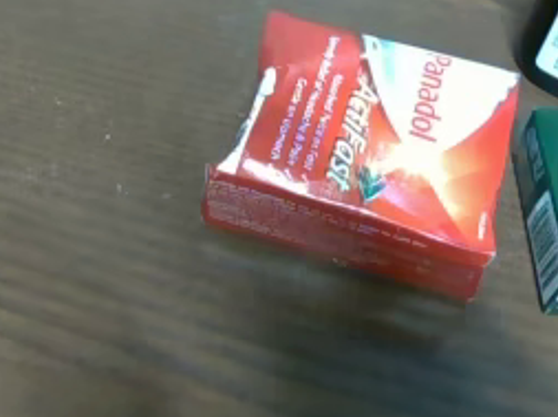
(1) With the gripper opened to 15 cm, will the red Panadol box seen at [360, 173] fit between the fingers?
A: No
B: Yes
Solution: B: Yes
